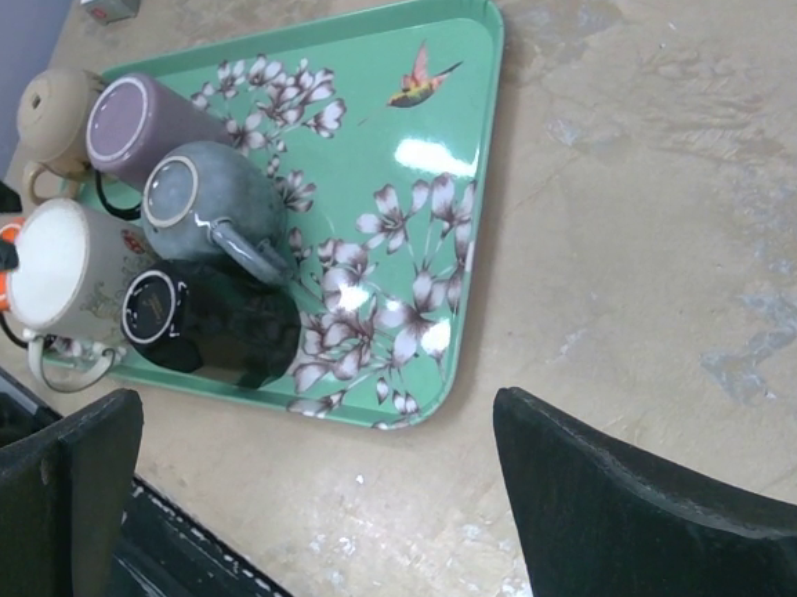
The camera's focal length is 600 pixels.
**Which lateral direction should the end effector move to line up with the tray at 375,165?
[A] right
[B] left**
[A] right

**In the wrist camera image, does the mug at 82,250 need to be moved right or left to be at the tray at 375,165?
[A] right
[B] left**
[A] right

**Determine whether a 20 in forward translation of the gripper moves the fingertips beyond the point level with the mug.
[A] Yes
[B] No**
[A] Yes

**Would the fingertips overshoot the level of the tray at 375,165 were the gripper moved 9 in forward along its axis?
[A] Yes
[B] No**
[B] No

